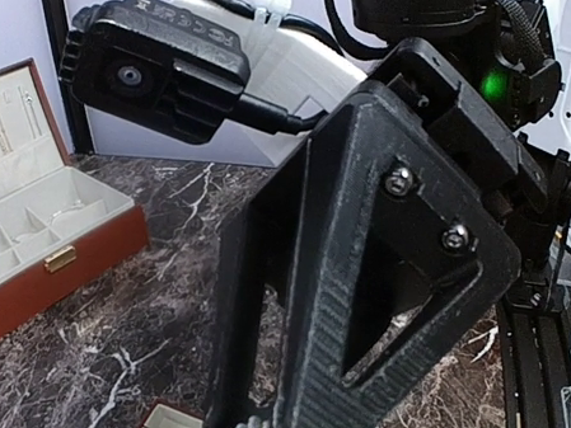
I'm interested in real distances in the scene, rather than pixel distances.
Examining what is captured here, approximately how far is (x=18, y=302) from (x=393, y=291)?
39.8cm

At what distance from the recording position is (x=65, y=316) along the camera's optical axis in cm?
40.6

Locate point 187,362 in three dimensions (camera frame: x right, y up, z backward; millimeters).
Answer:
(-85, -132, -365)

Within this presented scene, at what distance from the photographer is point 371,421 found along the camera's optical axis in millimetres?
79

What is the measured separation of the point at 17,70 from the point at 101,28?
53.4cm

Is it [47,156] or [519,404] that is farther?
[47,156]

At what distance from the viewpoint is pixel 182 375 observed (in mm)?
352

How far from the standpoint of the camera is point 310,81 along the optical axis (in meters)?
0.135

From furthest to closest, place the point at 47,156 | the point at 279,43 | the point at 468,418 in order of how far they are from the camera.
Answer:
the point at 47,156 > the point at 468,418 > the point at 279,43

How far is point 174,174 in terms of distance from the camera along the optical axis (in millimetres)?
661

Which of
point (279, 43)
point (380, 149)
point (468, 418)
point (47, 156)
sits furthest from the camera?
point (47, 156)

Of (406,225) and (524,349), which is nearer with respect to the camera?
(406,225)

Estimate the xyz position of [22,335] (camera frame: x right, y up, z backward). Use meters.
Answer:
(-0.270, -0.125, -0.380)

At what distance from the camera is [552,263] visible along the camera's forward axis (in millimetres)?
449

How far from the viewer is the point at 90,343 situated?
37.8 cm

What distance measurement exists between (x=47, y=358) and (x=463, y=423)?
1.244 ft

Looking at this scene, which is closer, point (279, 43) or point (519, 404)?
point (279, 43)

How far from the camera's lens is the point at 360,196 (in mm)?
92

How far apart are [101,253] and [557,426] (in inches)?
19.26

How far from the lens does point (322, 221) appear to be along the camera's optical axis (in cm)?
9.0

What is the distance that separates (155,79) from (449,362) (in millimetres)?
351

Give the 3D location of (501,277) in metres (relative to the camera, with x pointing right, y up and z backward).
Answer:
(0.057, -0.016, -0.104)

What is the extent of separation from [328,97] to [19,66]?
55.1 centimetres
